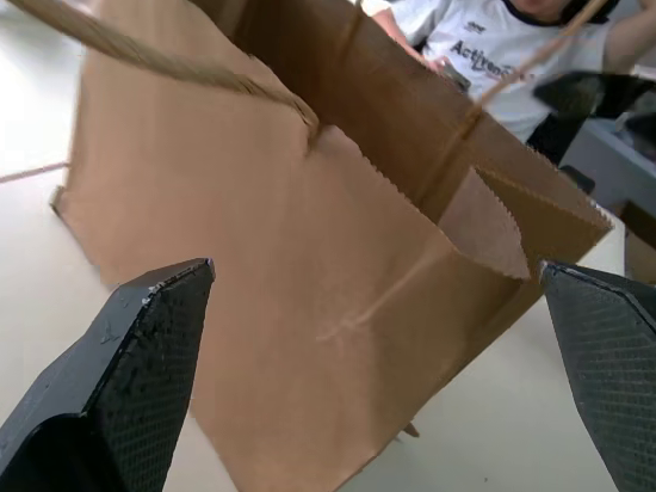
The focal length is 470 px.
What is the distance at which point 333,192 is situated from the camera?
0.441 ft

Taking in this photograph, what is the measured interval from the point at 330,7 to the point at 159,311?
0.182 meters

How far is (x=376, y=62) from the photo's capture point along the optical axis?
0.667 ft

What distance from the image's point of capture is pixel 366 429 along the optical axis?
0.150 meters

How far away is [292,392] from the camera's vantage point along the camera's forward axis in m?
0.166

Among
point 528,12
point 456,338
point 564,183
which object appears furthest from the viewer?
point 528,12

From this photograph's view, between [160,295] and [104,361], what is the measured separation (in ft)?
0.051

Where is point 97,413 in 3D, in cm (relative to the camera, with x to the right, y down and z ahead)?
(-2.8, 2.0, 5.6)

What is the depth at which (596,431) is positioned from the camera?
0.079 metres

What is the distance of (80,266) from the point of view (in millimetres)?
237

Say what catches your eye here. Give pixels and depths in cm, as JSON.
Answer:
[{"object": "seated person", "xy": [507, 49], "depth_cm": 103.4}]

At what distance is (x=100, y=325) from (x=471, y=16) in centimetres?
116.6

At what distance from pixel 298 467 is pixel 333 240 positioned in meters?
0.094

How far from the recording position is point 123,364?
6.1cm

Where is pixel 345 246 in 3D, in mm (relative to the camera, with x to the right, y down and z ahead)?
(5, 0, 137)

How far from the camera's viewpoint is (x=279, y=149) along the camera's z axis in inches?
5.58

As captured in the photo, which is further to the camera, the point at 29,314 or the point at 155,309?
the point at 29,314

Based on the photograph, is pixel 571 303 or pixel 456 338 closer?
pixel 571 303
